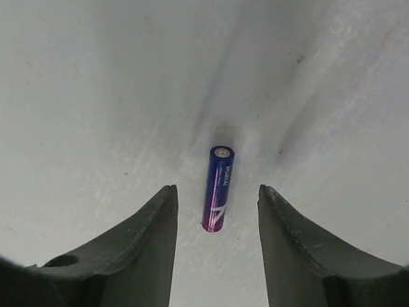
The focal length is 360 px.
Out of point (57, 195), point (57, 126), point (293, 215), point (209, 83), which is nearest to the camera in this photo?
point (293, 215)

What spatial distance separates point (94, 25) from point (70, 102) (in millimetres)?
35

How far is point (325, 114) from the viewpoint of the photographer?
13.8 centimetres

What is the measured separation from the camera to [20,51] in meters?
0.14

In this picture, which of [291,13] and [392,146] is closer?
[291,13]

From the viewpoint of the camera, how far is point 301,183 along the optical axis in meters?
0.16

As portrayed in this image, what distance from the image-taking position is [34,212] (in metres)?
0.19

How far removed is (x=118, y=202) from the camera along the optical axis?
0.587 ft

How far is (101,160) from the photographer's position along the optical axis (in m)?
0.17

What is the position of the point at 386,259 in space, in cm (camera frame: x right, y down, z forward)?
(9.3, 5.4, 17.9)

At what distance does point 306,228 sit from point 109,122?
94 mm

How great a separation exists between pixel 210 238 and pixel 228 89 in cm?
8.4

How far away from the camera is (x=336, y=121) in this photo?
13.9cm

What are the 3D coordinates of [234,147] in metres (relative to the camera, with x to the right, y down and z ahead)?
(0.013, -0.003, 0.152)

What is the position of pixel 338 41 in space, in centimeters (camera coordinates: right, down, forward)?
(4.6, -3.9, 12.2)

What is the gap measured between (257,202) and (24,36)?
117mm

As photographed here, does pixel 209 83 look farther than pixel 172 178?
No

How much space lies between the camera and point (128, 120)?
0.15 meters

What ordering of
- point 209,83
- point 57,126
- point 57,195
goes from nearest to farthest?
point 209,83, point 57,126, point 57,195

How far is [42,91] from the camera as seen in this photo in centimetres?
14.8

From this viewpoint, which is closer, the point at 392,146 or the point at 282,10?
the point at 282,10

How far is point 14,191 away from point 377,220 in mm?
178
